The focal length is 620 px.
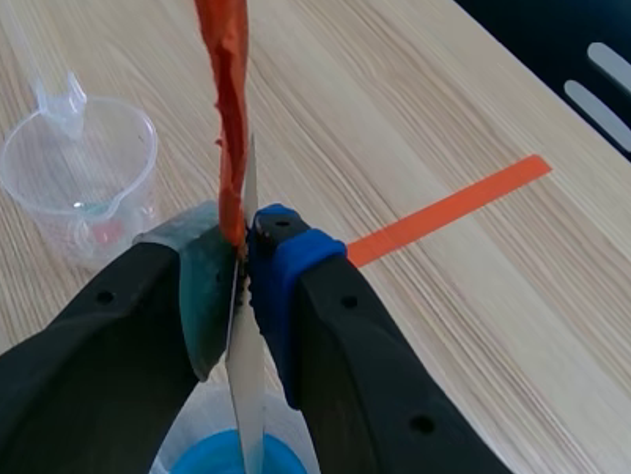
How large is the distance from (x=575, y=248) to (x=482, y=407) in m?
0.146

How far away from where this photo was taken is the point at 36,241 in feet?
1.419

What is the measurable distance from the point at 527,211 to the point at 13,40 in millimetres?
461

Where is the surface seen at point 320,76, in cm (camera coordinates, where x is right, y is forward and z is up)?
(0.4, 52.9, 13.9)

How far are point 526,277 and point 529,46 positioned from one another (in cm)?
40.8

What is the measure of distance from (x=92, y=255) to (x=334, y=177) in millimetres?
186

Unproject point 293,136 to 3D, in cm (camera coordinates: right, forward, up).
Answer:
(-1.8, 49.4, 8.1)

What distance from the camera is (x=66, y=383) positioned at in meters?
0.073

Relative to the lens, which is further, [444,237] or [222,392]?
[444,237]

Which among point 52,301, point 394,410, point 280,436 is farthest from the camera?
point 52,301

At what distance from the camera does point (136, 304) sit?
88mm

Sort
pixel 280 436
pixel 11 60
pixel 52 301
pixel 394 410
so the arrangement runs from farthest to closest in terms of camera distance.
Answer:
pixel 11 60, pixel 52 301, pixel 280 436, pixel 394 410

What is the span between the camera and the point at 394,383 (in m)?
0.073

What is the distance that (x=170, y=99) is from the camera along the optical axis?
0.505 metres

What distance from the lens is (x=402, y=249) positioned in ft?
1.464

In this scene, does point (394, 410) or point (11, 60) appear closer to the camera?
point (394, 410)

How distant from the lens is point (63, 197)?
0.436 meters

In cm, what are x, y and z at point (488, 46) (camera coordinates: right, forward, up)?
(15.9, 56.2, 17.5)

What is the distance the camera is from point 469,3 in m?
0.793

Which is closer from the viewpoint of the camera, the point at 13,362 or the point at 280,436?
the point at 13,362

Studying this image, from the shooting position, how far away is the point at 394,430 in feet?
0.216

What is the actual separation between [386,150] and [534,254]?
0.452 ft

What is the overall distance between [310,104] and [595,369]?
29.2 centimetres
